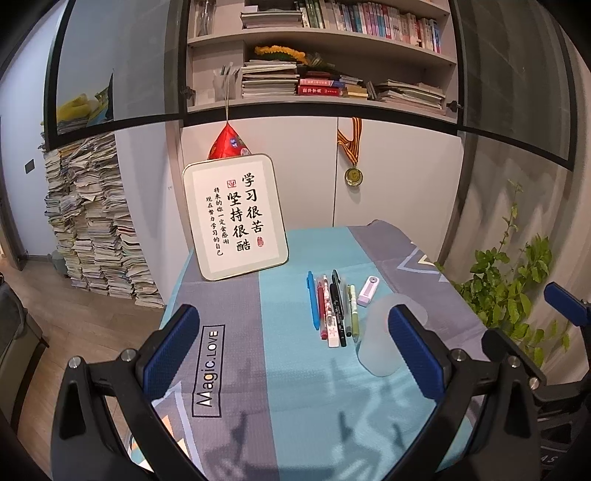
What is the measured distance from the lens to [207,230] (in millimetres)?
425

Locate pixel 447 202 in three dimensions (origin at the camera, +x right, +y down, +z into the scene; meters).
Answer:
(0.632, -0.162, 0.786)

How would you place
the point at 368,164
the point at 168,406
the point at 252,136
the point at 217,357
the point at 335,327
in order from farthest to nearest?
1. the point at 368,164
2. the point at 252,136
3. the point at 335,327
4. the point at 217,357
5. the point at 168,406

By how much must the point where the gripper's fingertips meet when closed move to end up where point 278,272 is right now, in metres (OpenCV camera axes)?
(-0.038, 0.029, 0.334)

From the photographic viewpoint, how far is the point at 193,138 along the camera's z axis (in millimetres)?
632

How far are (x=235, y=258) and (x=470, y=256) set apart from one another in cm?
98.5

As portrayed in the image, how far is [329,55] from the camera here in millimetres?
727

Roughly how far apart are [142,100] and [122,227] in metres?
0.61

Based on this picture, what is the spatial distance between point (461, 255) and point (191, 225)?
108.4 centimetres

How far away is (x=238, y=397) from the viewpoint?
23.4cm

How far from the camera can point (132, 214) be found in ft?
2.25

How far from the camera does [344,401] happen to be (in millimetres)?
231

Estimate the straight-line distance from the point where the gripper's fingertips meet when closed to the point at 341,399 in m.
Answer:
0.20

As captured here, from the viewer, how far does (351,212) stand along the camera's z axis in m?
0.80

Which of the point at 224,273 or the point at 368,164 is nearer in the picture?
the point at 224,273

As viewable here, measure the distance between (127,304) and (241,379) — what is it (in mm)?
1176

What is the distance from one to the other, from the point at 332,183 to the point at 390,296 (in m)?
0.55

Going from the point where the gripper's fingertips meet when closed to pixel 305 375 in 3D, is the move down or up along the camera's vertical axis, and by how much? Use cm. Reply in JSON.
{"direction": "down", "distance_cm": 14.6}

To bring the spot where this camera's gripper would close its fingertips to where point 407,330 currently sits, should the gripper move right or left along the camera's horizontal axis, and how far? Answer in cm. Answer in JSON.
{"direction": "right", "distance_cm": 4.9}

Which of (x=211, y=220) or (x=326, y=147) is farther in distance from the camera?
(x=326, y=147)

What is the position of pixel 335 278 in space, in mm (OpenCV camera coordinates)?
(76, 72, 434)

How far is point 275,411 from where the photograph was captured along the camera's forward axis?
221 millimetres

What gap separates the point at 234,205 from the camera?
1.450 ft

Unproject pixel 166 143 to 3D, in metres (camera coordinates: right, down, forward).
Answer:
(-0.407, -0.309, 0.577)

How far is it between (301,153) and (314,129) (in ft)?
0.29

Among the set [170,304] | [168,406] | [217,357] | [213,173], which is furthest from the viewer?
[213,173]

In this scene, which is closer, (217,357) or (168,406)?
(168,406)
